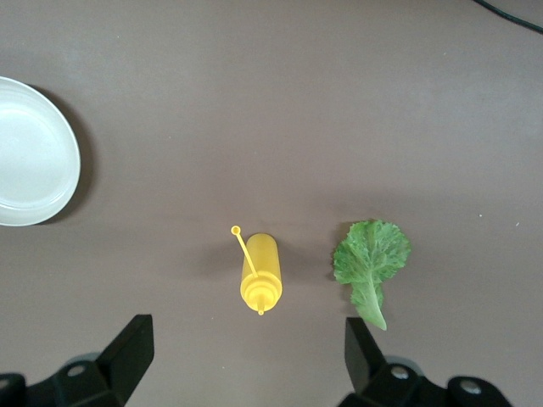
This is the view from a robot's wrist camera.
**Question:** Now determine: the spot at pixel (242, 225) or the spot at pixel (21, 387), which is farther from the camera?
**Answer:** The spot at pixel (242, 225).

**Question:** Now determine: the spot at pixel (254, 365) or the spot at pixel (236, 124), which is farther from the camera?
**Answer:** The spot at pixel (254, 365).

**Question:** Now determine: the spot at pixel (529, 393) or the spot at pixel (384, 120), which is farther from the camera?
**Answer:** The spot at pixel (529, 393).

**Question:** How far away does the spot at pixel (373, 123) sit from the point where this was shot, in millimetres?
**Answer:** 467 millimetres.

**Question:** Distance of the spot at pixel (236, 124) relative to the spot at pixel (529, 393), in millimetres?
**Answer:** 707 millimetres.

